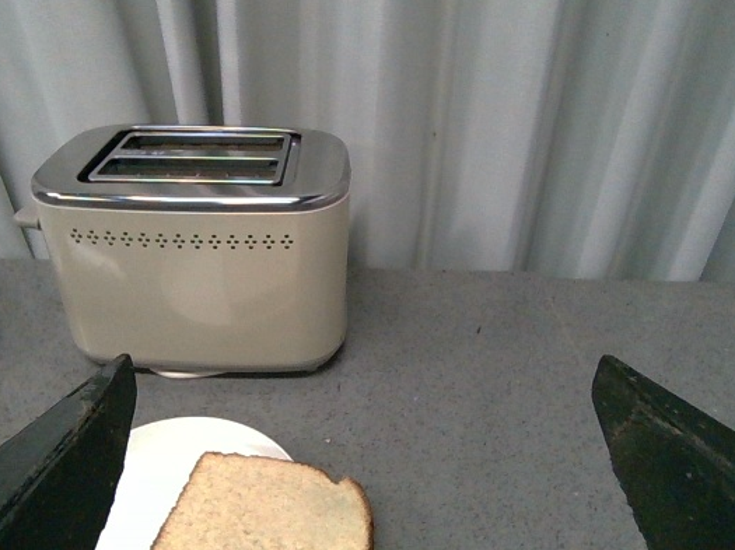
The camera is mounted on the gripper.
Query: How far are you from the bread seen at 248,514? Measure from the fingertips.
Options: 46.1 cm | 30.5 cm | 13.4 cm | 20.3 cm
Result: 30.5 cm
Query: remaining gripper advance to the white plate seen at 164,448?
Options: 32.7 cm | 21.4 cm
Result: 21.4 cm
Query: distance left right from fingers to the toaster seen at 196,238?
Options: 9.1 cm to the right | 9.1 cm to the left
Result: 9.1 cm to the left
Query: State whether the white plate seen at 164,448 appears left or right of the gripper.
Options: left | right
Result: left
Query: How far must the end effector move forward until its tips are level with the toaster seen at 196,238?
Options: 28.6 cm | 20.3 cm
Result: 28.6 cm
Query: up or down in the cam view to aim at the white plate seen at 164,448
Options: down | up
Result: down
